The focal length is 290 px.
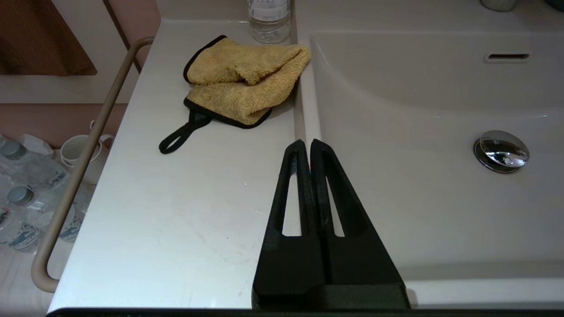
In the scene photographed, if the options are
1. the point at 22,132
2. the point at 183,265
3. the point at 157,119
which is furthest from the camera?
the point at 22,132

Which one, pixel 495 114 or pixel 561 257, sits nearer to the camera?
pixel 561 257

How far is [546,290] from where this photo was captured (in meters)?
0.19

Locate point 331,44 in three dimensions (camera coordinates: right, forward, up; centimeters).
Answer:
(7.0, 41.5, 17.3)

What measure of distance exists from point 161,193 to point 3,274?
2.290 ft

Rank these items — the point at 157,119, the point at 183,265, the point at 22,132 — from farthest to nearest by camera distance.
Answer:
1. the point at 22,132
2. the point at 157,119
3. the point at 183,265

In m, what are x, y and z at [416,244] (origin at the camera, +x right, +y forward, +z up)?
(0.150, 0.319, -0.092)

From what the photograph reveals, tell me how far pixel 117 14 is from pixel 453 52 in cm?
58.1

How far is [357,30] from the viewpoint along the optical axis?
40.2 centimetres

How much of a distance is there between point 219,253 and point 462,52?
0.44 metres

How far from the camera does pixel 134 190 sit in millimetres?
296

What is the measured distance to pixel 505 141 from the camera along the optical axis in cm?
40.4

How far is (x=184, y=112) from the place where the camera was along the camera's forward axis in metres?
0.36

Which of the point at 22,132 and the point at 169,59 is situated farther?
the point at 22,132

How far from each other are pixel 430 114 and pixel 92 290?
489 millimetres

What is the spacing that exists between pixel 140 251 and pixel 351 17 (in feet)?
1.30

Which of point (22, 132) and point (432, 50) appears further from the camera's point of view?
point (22, 132)

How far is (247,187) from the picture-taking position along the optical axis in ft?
0.99

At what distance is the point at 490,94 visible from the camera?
1.489 ft

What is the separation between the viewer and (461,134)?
433 mm

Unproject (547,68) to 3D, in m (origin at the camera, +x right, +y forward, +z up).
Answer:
(0.400, 0.427, 0.142)

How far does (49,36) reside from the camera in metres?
0.50

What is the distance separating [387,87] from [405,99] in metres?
0.04
